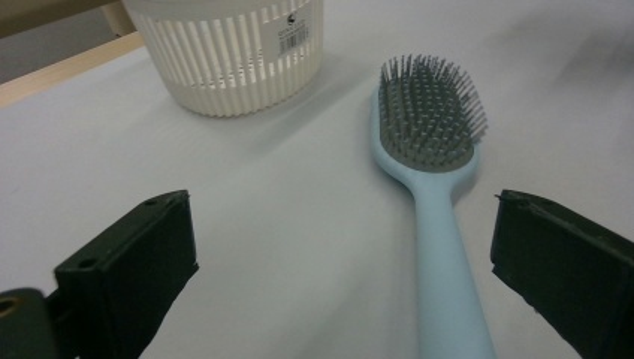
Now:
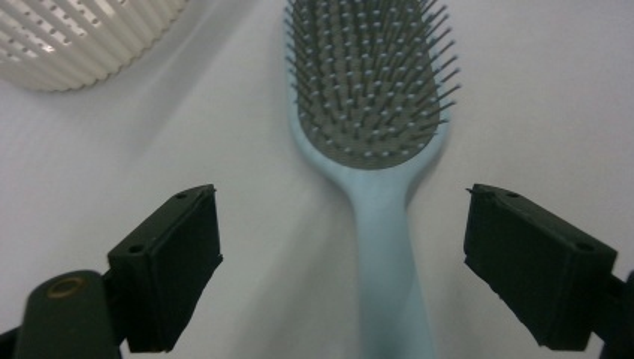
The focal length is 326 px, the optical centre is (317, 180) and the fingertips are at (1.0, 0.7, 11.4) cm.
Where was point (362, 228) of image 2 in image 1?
[421, 212]
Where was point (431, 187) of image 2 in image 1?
[468, 201]
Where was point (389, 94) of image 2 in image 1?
[442, 131]
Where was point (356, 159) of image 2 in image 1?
[418, 164]
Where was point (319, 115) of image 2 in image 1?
[395, 136]
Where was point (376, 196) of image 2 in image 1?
[431, 190]
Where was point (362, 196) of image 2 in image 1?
[421, 189]
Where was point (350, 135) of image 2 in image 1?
[414, 150]
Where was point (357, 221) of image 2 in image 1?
[416, 208]
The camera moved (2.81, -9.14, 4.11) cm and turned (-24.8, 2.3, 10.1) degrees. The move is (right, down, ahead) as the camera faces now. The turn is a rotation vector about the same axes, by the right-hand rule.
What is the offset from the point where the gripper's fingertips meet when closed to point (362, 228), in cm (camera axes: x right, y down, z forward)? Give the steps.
Same point in image 1: (421, 212)
Lens distortion: small
Without the rotation = (421, 212) rotated by (24.8, -2.3, -10.1) degrees = (404, 48)
Parallax in y = 48 − 228 = -180 px
Pixels from centre = 48 − 180 = -132 px
Depth = (focal length × move down − pixels from centre × move ahead) / parallax = (326 × (-9.14) − (-132) × 4.11) / (-180) = (-2979.64 − (-542.52)) / (-180) = -2437.12 / (-180) = 13.5 cm
Right of the camera = (x − centre x) × depth / focal length = (362 − 317) × 13.5 / 326 = 1.9 cm
Down from the camera = (y − centre y) × depth / focal length = (228 − 180) × 13.5 / 326 = 2.0 cm
From the fingertips = (right, down, depth) − fingertips = (1.9, 2.0, 13.5) − (1.0, 0.7, 11.4) = (0.9, 1.3, 2.1) cm
Between the fingers? no
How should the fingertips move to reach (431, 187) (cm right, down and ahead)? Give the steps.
Same point in image 1: (468, 201)
Lens distortion: small
Without the rotation = (468, 201) rotated by (24.8, -2.3, -10.1) degrees = (453, 27)
Parallax in y = 27 − 187 = -160 px
Pixels from centre = 27 − 180 = -153 px
Depth = (focal length × move down − pixels from centre × move ahead) / parallax = (326 × (-9.14) − (-153) × 4.11) / (-160) = (-2979.64 − (-628.83)) / (-160) = -2350.81 / (-160) = 14.7 cm
Right of the camera = (x − centre x) × depth / focal length = (431 − 317) × 14.7 / 326 = 5.1 cm
Down from the camera = (y − centre y) × depth / focal length = (187 − 180) × 14.7 / 326 = 0.3 cm
From the fingertips = (right, down, depth) − fingertips = (5.1, 0.3, 14.7) − (1.0, 0.7, 11.4) = (4.1, -0.4, 3.3) cm
Between the fingers? no
